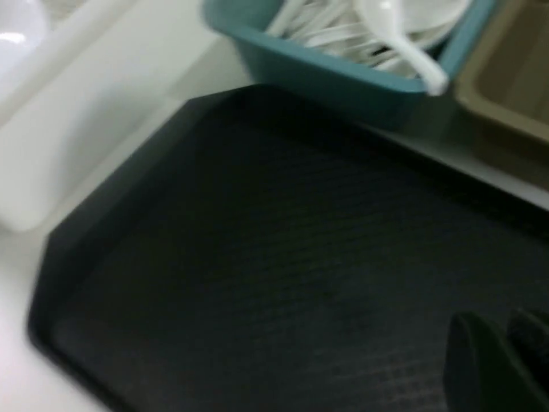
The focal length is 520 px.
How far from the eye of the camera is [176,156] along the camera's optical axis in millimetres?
486

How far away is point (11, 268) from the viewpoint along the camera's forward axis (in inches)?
17.61

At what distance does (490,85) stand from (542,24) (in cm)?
14.8

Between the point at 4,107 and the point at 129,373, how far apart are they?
0.205 meters

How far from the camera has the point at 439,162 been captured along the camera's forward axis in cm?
45.2

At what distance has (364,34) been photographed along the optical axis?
477 mm

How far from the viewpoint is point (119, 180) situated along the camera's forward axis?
473 mm

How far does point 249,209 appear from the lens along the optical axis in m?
0.454

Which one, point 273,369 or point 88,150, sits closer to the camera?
point 273,369

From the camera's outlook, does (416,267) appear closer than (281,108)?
Yes

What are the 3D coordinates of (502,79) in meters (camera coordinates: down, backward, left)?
(-0.118, -0.477, -0.214)

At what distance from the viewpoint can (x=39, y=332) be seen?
40.8cm

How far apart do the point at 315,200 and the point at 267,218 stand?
0.045 metres

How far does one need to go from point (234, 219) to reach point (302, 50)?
15.1 cm

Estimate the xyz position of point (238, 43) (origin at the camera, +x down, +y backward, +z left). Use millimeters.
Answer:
(-145, -472, 32)

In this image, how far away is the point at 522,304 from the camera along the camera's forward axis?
0.383 metres

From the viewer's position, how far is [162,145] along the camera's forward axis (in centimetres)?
48.5

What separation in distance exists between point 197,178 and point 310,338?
183 mm

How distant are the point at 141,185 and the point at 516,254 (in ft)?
1.058

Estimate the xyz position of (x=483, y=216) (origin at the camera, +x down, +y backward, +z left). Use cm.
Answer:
(0.8, -42.8, -17.6)
